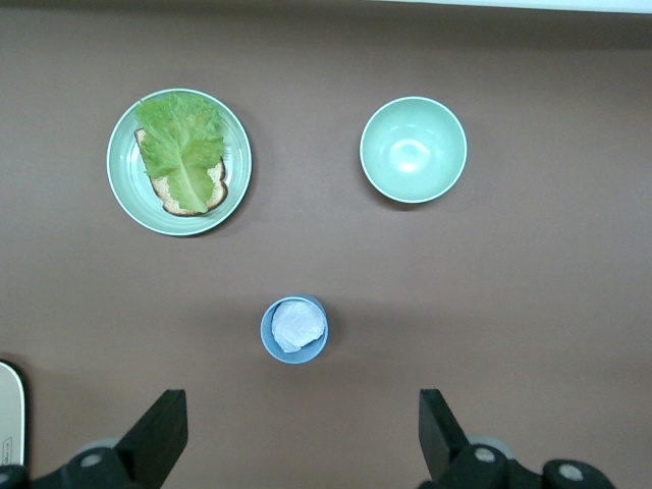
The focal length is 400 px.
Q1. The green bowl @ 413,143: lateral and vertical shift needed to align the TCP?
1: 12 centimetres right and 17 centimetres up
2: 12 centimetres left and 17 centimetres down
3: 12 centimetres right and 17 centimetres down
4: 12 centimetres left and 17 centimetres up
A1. 1

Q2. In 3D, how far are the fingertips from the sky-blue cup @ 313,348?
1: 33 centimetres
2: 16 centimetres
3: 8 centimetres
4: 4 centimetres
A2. 1

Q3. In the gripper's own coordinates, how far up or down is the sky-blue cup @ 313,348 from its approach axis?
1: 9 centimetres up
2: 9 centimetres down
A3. 2

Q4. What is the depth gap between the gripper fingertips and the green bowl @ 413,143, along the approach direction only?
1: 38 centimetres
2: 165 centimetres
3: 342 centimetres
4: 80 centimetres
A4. 1

